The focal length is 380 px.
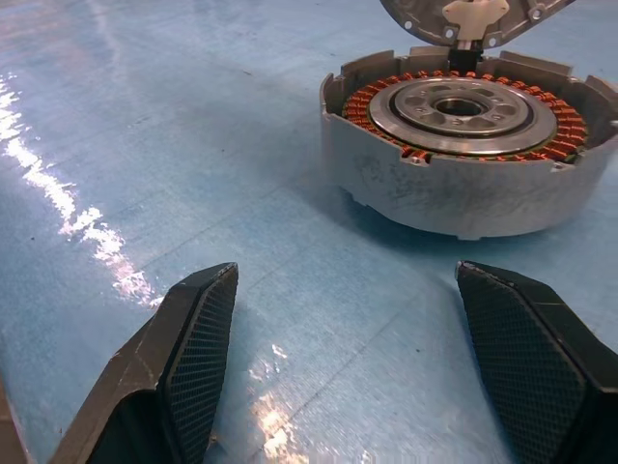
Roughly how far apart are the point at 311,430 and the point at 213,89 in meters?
0.21

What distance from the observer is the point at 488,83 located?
140mm

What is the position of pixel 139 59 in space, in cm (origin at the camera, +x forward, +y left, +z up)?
(28.8, 12.7, 13.3)

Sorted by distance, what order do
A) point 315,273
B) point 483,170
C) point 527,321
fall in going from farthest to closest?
point 315,273, point 483,170, point 527,321

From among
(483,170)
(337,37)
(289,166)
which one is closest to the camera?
(483,170)

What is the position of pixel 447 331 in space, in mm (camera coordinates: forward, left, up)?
(103, -39, -27)

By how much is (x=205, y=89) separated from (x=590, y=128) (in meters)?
0.20

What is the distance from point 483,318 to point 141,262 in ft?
0.35

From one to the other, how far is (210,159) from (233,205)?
0.04 m

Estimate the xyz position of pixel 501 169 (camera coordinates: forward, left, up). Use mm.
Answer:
(93, -48, 16)

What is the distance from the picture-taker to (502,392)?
8.2 cm

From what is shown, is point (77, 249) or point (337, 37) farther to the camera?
point (337, 37)

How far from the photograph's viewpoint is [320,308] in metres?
0.11

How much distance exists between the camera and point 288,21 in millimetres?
330

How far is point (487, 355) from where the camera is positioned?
0.293 feet

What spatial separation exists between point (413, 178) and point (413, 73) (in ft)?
0.27

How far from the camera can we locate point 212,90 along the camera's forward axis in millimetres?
234

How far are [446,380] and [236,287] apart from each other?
0.200ft

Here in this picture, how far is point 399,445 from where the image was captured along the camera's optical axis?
0.275 ft

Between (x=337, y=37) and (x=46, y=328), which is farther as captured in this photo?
(x=337, y=37)

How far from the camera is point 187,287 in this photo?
0.263 ft

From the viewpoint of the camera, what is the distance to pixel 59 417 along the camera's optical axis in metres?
0.09

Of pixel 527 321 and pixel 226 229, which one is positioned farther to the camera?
pixel 226 229
